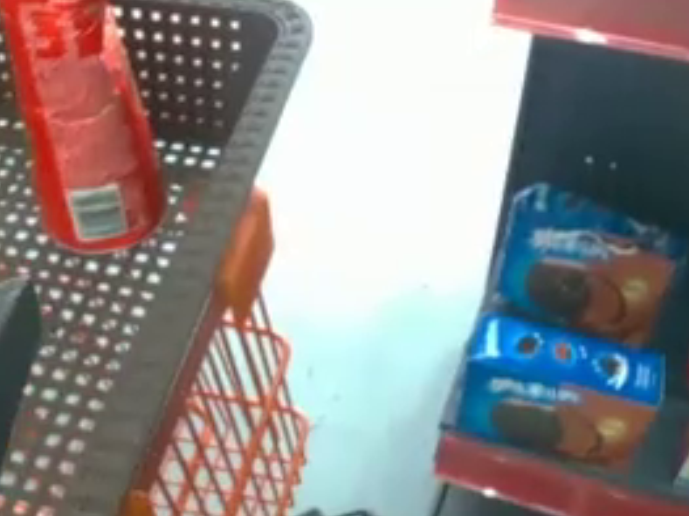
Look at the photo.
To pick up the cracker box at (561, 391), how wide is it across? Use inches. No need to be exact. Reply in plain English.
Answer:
The breadth of the cracker box at (561, 391) is about 6 in.
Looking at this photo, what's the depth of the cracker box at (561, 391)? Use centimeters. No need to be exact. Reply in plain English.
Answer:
The estimated depth of the cracker box at (561, 391) from the camera is 65 cm.
